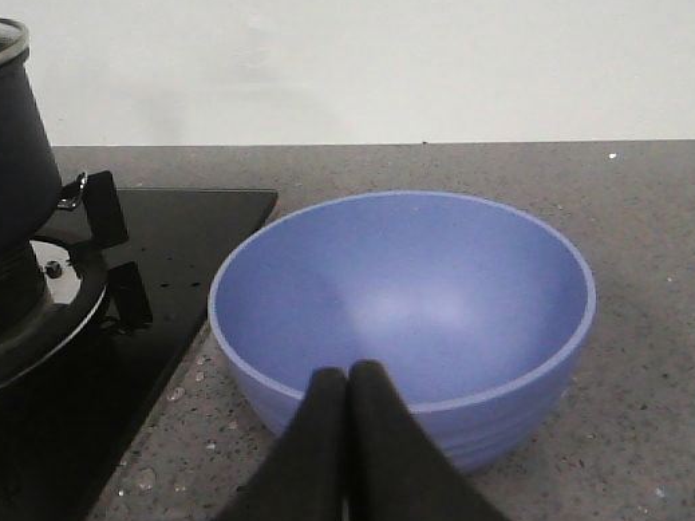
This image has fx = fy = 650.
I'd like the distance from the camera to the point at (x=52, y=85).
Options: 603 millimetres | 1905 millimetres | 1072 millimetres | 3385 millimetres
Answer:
603 millimetres
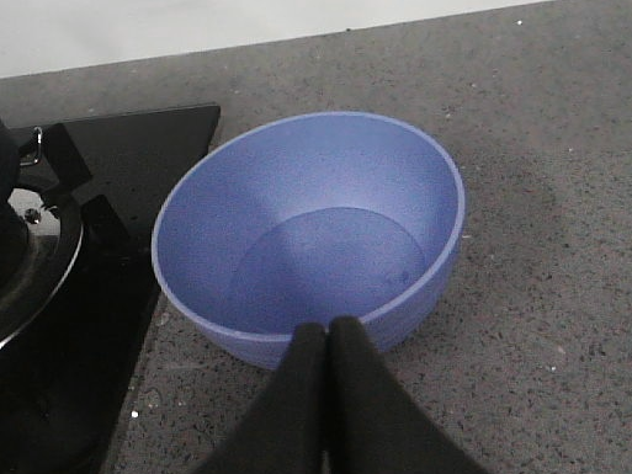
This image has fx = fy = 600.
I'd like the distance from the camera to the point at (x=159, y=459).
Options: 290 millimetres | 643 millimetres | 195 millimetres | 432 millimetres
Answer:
290 millimetres
